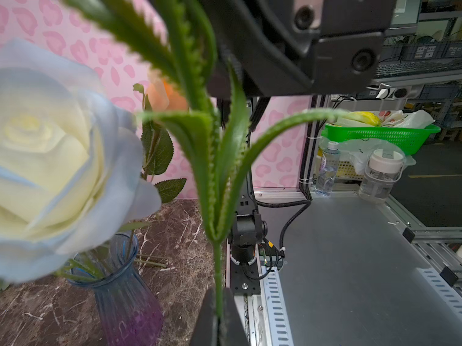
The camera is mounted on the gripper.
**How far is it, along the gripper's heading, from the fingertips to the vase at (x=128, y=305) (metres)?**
0.151 metres

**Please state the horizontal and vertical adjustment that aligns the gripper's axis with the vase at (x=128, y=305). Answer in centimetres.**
left: 14.6 centimetres; down: 23.1 centimetres

